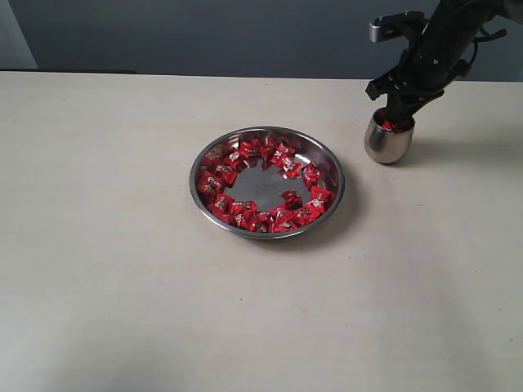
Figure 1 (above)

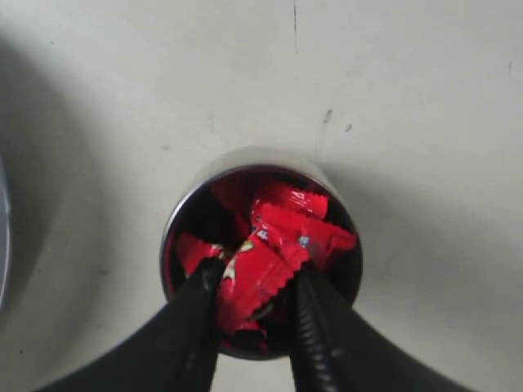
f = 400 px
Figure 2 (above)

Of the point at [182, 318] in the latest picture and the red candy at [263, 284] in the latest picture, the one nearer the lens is the point at [182, 318] in the latest picture.
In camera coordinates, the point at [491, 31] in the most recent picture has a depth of 191 mm.
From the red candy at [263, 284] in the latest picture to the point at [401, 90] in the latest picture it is 134 mm.
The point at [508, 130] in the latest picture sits 197 mm from the camera.
